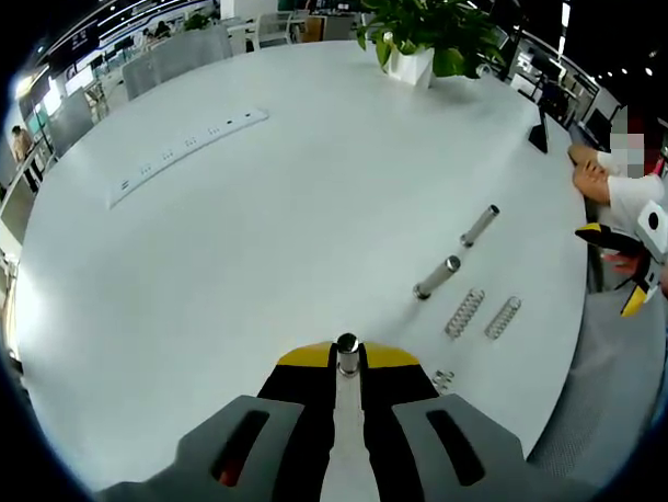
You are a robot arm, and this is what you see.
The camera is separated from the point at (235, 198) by 23 centimeters.
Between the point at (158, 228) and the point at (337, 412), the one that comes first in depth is the point at (337, 412).
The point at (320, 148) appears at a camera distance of 28 centimeters.
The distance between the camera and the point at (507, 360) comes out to 16 centimeters.
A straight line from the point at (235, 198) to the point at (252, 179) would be 3 centimeters long.
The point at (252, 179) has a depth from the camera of 25 centimeters.
